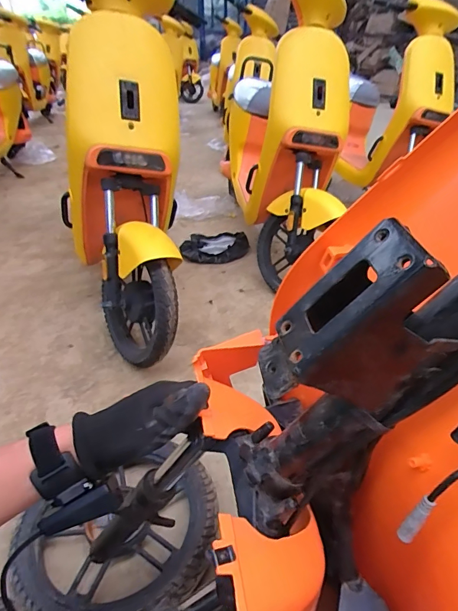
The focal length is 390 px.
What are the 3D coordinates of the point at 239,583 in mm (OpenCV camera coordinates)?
(8, 189, 263)

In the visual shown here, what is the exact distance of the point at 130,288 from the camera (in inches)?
45.60

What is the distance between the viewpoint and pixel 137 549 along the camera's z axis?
29.43 inches

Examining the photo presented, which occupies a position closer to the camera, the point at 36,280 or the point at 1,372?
the point at 1,372

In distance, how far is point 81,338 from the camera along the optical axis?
4.417 ft

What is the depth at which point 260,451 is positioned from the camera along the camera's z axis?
0.328m

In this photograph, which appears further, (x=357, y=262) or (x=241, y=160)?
(x=241, y=160)

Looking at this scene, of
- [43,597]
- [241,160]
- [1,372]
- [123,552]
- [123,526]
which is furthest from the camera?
[241,160]

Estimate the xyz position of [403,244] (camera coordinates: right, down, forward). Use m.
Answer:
(0.089, -0.031, 0.193)

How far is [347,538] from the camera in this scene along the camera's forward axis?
34.2 cm

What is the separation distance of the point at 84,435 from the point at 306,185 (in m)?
1.373

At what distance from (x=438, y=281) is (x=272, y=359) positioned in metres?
0.111

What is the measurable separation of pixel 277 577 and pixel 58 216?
7.749ft

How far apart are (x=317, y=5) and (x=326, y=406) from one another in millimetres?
1454

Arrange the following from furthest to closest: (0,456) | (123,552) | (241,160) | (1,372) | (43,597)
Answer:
(241,160) → (1,372) → (123,552) → (43,597) → (0,456)

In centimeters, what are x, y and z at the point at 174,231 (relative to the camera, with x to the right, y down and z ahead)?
(-28.0, -39.3, 209.2)

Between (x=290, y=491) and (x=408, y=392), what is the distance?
0.436 feet

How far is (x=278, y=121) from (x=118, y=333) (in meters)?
0.911

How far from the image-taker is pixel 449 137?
1.024 feet

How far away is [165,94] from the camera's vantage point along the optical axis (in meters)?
1.058

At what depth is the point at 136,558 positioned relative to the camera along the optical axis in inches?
30.27

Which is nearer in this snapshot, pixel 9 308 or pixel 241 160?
pixel 9 308

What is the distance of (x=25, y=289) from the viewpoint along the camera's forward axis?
160.7 centimetres
